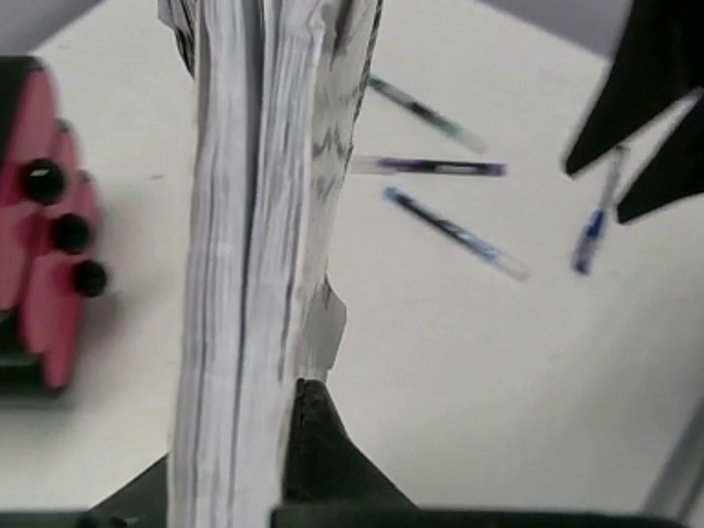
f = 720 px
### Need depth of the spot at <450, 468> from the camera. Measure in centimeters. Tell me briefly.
Measured from the camera, the spot at <450, 468> is 51.9 cm away.

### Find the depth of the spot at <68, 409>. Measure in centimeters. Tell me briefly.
The depth of the spot at <68, 409> is 52.9 cm.

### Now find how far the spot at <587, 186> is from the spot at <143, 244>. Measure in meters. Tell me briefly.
The Euclidean distance from the spot at <143, 244> to the spot at <587, 186> measures 0.399 m.

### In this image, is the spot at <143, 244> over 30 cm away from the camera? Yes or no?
Yes

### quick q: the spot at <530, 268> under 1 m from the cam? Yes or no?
Yes

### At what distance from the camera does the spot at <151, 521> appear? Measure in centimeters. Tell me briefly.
Seen from the camera, the spot at <151, 521> lies at a depth of 7.3 cm.

